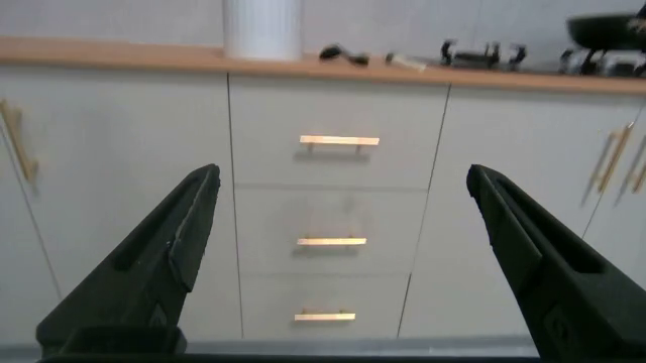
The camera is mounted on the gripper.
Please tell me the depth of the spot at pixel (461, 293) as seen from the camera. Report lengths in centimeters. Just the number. 79.4
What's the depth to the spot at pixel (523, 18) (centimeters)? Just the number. 107.3
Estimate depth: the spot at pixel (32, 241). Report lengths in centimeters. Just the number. 64.8
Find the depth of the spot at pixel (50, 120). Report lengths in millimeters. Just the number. 553
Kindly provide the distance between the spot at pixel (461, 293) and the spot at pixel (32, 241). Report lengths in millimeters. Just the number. 930
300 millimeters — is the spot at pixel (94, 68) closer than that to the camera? no
